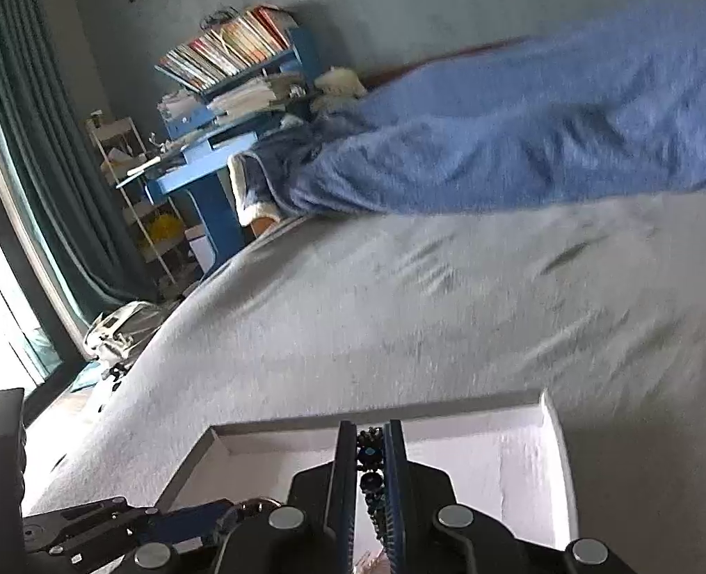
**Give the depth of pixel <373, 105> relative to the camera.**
Approx. 116.8cm

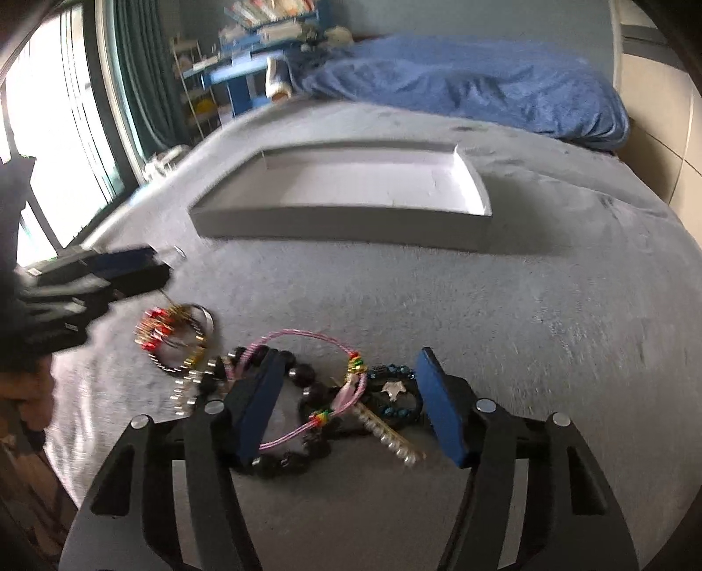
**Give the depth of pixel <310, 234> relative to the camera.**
Approx. 23.3cm

